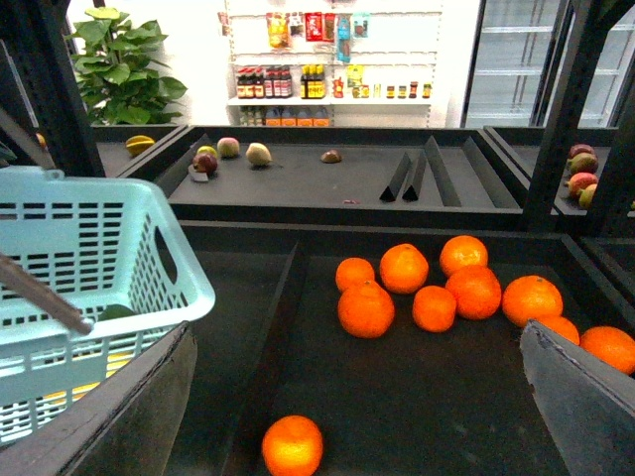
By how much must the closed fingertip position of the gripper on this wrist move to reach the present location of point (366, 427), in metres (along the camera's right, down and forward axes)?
(0.060, 0.236, 0.448)

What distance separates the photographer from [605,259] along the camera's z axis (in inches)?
30.20

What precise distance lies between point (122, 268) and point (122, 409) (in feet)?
1.913

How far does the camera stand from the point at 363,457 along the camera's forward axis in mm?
511

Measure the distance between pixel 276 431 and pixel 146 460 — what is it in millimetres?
446

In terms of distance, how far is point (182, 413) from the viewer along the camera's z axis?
91 millimetres

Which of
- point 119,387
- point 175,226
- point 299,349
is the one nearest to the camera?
point 119,387

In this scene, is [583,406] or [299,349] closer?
[583,406]

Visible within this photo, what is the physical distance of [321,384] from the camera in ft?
2.017

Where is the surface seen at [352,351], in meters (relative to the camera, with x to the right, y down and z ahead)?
(0.059, 0.184, 0.667)

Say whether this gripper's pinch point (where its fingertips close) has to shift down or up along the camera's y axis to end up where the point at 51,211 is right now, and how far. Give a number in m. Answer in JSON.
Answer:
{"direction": "up", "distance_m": 0.062}

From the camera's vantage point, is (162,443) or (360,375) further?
(360,375)

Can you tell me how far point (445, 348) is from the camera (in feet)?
2.178

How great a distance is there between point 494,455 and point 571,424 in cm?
51.7

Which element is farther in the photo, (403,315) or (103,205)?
(403,315)

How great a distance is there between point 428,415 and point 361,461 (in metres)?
0.120

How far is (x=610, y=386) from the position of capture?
0.240ft

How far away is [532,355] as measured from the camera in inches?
3.71

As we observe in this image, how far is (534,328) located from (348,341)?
611 mm

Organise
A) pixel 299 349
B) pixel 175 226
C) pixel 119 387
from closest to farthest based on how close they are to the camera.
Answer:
1. pixel 119 387
2. pixel 175 226
3. pixel 299 349

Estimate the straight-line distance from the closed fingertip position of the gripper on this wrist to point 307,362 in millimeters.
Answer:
579

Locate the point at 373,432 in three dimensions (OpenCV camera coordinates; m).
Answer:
(0.077, 0.263, 0.543)

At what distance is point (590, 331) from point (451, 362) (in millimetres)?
217

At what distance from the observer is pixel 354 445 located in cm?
52.6

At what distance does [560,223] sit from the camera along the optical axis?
0.880m

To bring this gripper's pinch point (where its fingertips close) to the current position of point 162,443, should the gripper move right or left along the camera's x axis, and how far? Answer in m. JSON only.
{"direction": "left", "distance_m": 0.041}

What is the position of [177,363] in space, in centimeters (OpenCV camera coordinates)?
(-3.1, 2.7, 8.7)
